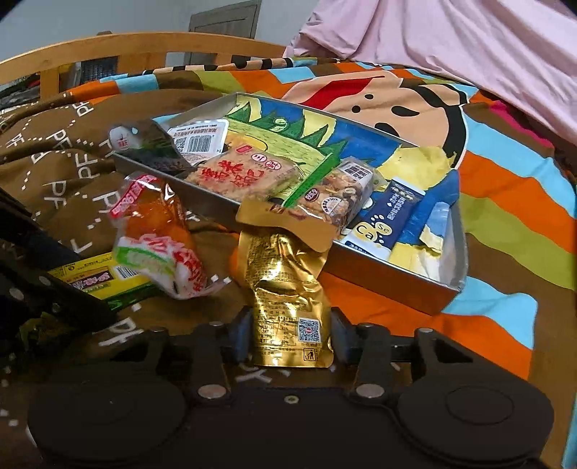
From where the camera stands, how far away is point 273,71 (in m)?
0.463

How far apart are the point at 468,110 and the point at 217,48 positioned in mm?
595

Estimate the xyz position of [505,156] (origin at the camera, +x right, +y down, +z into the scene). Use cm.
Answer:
(33.4, -14.5, 30.1)

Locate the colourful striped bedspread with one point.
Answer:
[505, 216]

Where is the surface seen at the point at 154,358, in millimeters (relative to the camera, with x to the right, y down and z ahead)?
(-40, 32, 68)

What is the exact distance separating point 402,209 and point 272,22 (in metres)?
1.384

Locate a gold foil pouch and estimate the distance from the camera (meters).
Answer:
(284,284), 0.134 meters

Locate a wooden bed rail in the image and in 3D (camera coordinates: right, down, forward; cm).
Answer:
(144,45), at (-32.4, -44.9, 39.8)

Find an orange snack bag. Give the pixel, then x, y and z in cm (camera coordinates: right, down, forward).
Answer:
(158, 245), at (-7.1, -0.2, 13.2)

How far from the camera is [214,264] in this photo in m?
0.185

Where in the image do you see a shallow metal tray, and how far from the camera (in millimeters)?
(390, 284), 176 millimeters

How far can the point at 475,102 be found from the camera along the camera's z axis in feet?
1.165

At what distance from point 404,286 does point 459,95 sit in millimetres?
434

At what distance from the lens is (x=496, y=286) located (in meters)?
0.191

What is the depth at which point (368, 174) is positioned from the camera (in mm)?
252

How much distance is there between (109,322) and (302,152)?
0.945 ft

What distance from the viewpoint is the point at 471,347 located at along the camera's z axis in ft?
0.451

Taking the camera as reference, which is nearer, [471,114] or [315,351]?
[315,351]

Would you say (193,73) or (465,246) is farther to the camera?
(193,73)

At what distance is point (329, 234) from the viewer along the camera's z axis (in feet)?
0.494

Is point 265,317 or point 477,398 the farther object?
point 265,317

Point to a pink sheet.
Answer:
[468,54]

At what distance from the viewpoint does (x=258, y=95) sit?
376 millimetres
